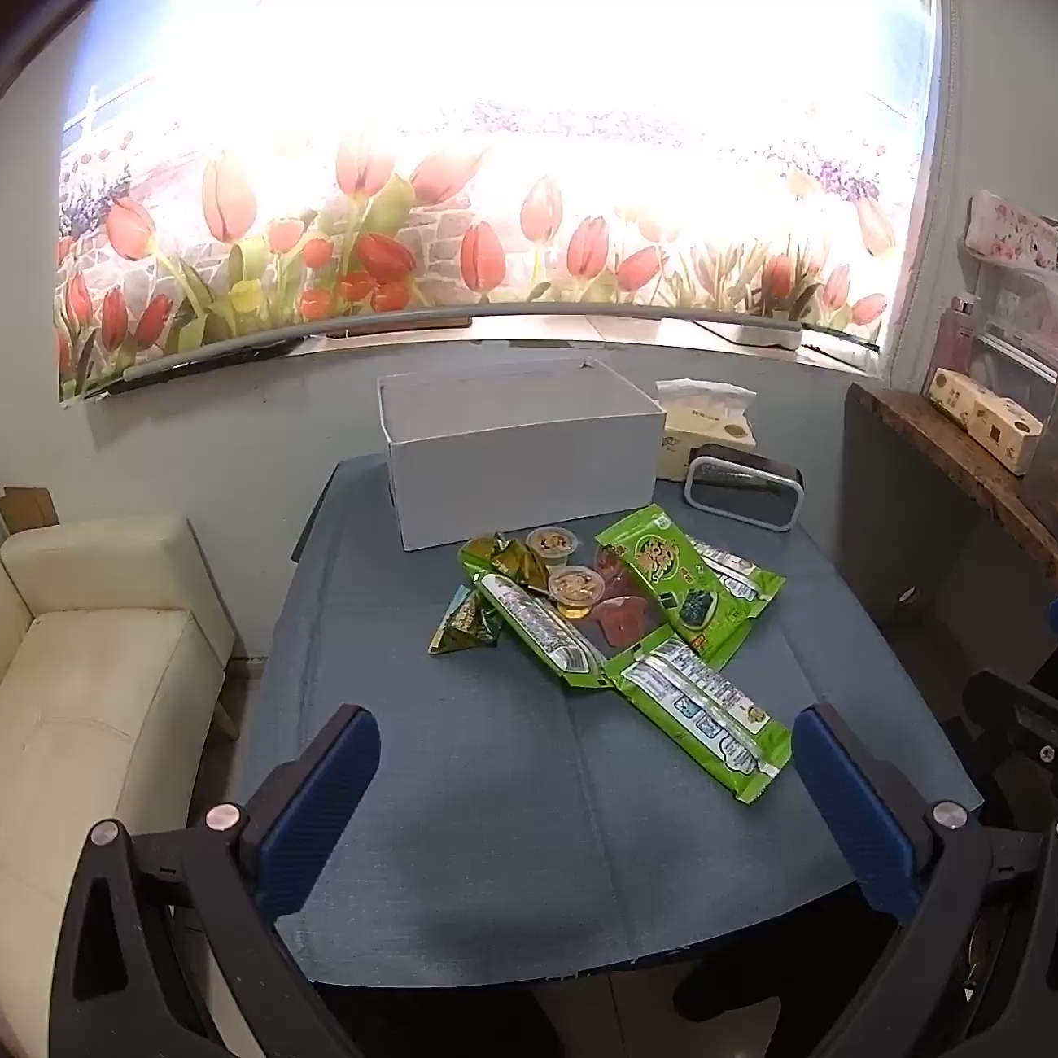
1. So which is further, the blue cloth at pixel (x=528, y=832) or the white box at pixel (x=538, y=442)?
The white box.
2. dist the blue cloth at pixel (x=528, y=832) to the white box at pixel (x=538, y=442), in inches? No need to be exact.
13 inches.
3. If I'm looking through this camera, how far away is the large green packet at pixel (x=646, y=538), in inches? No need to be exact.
17 inches.
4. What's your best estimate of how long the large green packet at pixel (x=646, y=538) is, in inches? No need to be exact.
6 inches.
